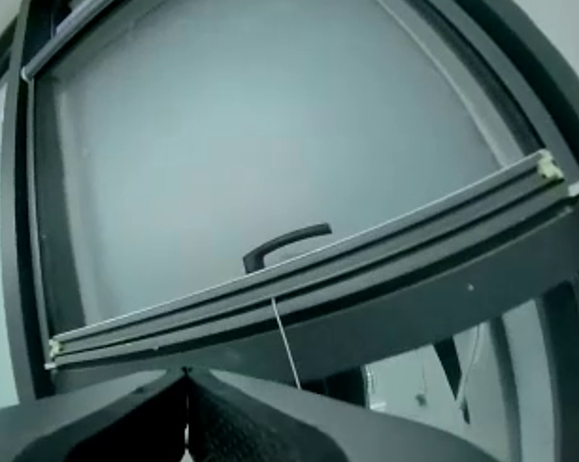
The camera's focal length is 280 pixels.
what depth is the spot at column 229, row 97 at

around 47.0 centimetres

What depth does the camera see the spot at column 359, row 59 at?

around 44.0 centimetres

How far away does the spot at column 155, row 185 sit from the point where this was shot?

around 46.8 centimetres

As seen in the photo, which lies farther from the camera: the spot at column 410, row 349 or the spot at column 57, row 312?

the spot at column 57, row 312

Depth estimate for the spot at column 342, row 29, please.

around 45.4 centimetres

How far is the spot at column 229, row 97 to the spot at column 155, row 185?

around 20.9 centimetres

